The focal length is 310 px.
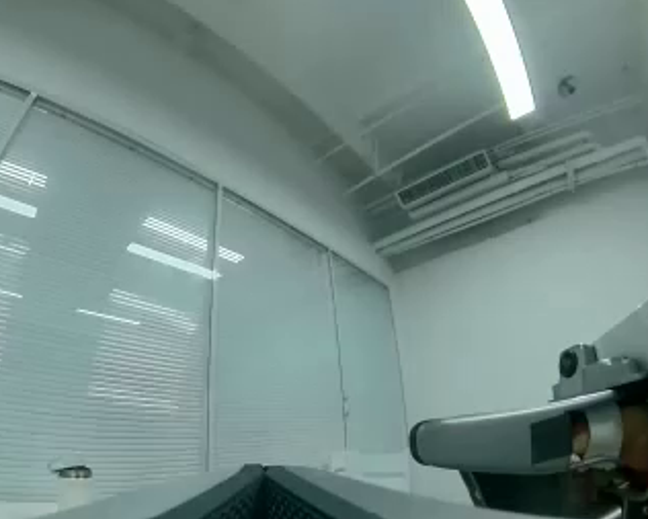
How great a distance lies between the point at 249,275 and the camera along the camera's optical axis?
1.734 meters

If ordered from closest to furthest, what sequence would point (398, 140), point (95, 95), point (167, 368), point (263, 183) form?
point (167, 368) → point (95, 95) → point (263, 183) → point (398, 140)

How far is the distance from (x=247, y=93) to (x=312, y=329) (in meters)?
2.013

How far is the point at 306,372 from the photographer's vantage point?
6.021ft

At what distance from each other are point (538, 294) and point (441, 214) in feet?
3.923

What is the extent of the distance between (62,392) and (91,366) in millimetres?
145

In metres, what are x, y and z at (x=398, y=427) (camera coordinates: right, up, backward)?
(0.750, -1.518, -2.628)

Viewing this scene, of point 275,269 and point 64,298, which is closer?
point 64,298

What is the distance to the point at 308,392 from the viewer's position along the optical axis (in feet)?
5.851

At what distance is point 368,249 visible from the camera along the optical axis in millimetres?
3288

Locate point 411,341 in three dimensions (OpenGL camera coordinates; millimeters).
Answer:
(929, -829, -3184)

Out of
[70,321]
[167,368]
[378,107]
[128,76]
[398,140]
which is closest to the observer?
[70,321]

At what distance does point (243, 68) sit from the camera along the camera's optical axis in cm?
237.1

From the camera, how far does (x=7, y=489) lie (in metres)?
0.460

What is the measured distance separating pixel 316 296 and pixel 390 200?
186.2 centimetres

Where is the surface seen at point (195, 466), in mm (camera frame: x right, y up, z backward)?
(-510, -863, -1026)

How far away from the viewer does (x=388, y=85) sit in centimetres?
265.2

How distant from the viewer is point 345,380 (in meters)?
2.157

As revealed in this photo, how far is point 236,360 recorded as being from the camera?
142.8 centimetres

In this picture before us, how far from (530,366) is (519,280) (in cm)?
83.3

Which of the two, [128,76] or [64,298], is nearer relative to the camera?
[64,298]

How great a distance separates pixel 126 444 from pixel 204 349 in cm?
54.7

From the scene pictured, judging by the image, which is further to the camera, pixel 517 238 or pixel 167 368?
pixel 517 238
